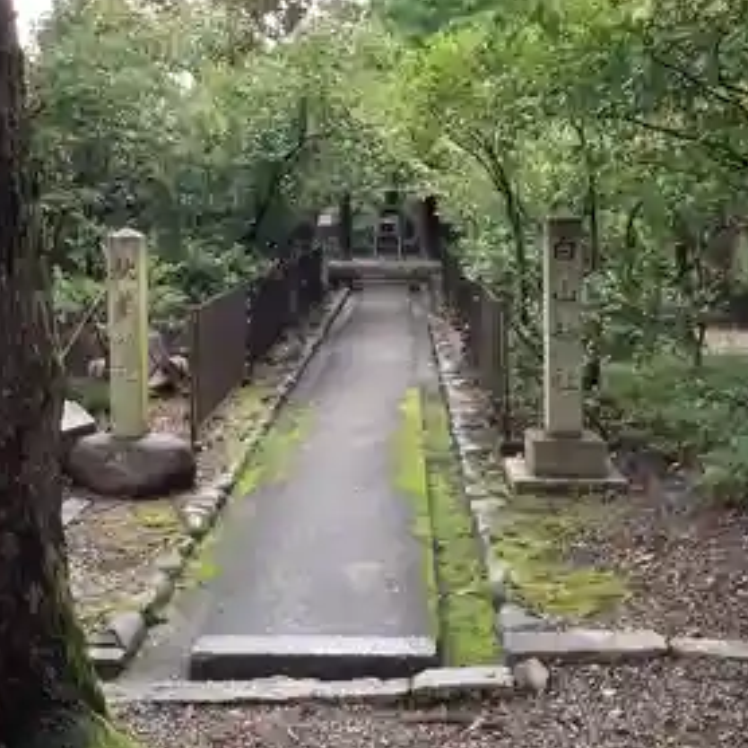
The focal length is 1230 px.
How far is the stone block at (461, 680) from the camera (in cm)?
397.4
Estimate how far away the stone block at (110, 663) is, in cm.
456.6
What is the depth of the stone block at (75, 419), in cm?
777.3
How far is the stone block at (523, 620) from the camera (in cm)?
466.4
